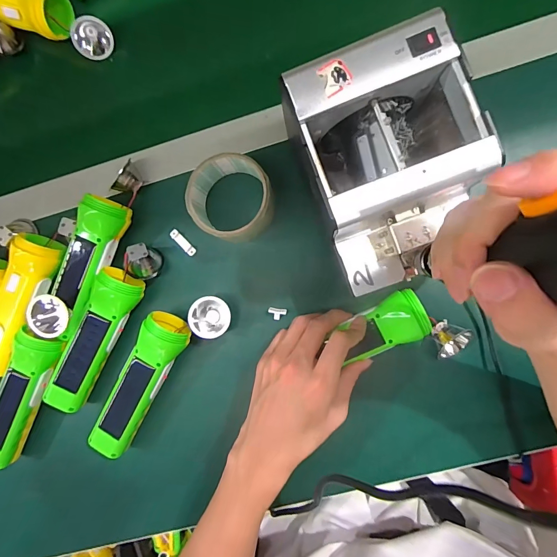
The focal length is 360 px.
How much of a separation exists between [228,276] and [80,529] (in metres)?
0.352

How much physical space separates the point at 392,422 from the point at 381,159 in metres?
0.281

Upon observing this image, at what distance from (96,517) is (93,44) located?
566 mm

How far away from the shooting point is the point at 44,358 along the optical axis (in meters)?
0.397

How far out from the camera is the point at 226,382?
1.364ft

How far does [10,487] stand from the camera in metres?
0.445

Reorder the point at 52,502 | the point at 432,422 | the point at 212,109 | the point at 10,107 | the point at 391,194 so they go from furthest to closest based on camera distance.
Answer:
the point at 212,109 → the point at 10,107 → the point at 52,502 → the point at 432,422 → the point at 391,194

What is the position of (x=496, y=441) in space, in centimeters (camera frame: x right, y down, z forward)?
(23.1, 17.3, 37.8)

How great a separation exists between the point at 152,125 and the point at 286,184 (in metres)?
0.446

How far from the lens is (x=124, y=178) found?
0.394 m

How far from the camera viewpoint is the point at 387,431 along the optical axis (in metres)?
0.395

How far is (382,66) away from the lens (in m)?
0.254

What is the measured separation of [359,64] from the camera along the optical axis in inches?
10.06

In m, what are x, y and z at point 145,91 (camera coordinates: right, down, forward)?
(-0.241, -0.338, 0.642)

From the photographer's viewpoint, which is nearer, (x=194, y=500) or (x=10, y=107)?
(x=194, y=500)

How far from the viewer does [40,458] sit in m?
0.433

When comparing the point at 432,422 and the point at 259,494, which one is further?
the point at 432,422

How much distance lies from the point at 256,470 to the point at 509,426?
0.884 ft

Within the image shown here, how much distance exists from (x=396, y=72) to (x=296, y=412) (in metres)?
0.276

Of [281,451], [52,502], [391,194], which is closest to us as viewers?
[391,194]

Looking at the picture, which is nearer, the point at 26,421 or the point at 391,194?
the point at 391,194

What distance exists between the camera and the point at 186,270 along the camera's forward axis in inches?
16.42

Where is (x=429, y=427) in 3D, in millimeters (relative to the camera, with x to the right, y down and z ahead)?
(166, 163, 390)
